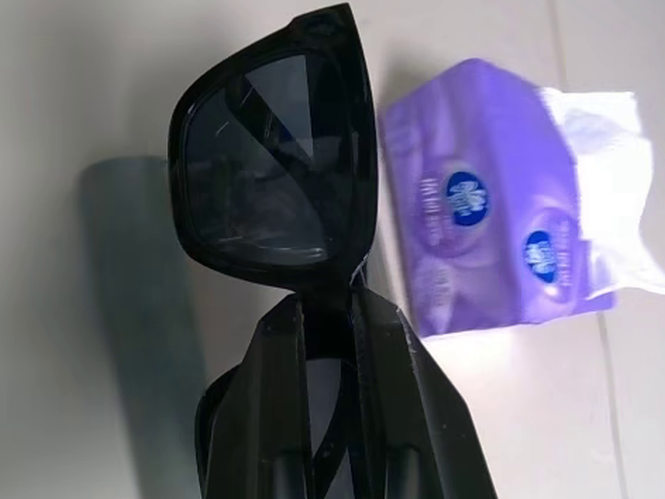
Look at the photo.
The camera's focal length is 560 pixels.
Prompt: The purple tissue box width? (Unit: meters) Roughly is fine. Format: JSON
Response: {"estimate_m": 0.08}

Prompt: distance from camera to the purple tissue box? (Unit: meters) Roughly is fine. Format: JSON
Response: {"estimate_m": 0.24}

Prompt: Quick question, how long is the purple tissue box? (Unit: meters) Roughly is fine. Format: JSON
Response: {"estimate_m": 0.12}

